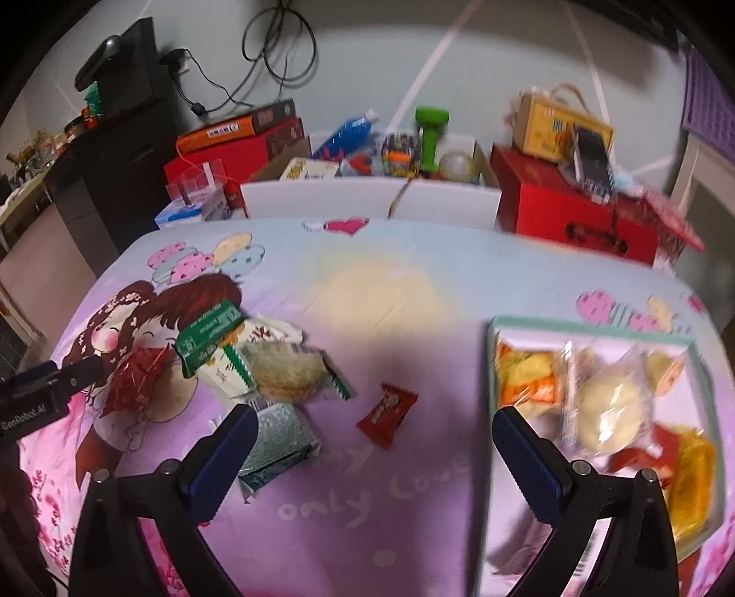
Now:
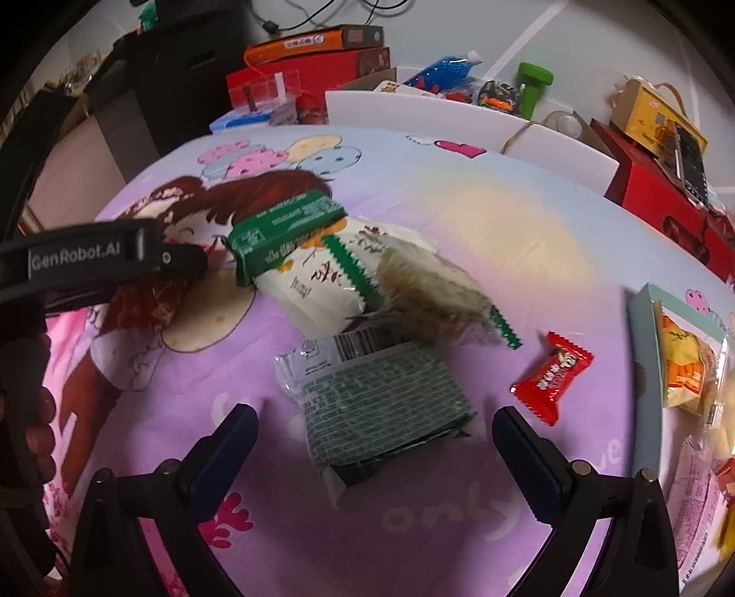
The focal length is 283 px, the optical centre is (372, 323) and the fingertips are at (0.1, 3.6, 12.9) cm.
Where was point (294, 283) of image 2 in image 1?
[217, 372]
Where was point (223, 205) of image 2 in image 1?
[170, 310]
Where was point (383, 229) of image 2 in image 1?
[268, 327]
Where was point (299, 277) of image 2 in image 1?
[220, 368]
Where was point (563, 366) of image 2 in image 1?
[387, 406]
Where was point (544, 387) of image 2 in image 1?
[375, 423]
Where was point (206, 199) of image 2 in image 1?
[158, 305]
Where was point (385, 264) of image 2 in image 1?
[254, 364]
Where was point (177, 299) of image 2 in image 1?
[150, 388]
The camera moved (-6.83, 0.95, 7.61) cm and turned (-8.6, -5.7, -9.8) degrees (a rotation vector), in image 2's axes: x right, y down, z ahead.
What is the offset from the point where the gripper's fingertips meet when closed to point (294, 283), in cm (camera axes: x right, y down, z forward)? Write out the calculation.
Same point in image 1: (217, 372)
Lens distortion: too large to triangulate
Estimated depth ≈ 14.6 cm
Right of the camera ≈ -4.1 cm
Down from the camera ≈ -2.2 cm
Offset = (right, down, depth) − fingertips = (-4.1, -2.2, 14.6) − (0.1, 3.6, 12.9) = (-4.2, -5.8, 1.7) cm
Would closing now pinch that exact spot? no
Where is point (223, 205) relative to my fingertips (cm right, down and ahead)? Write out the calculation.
Same point in image 1: (170, 310)
Lens distortion: too large to triangulate
Estimated depth ≈ 20.3 cm
Right of the camera ≈ -12.7 cm
Down from the camera ≈ -10.2 cm
Offset = (right, down, depth) − fingertips = (-12.7, -10.2, 20.3) − (0.1, 3.6, 12.9) = (-12.8, -13.8, 7.4) cm
Would closing now pinch that exact spot? no
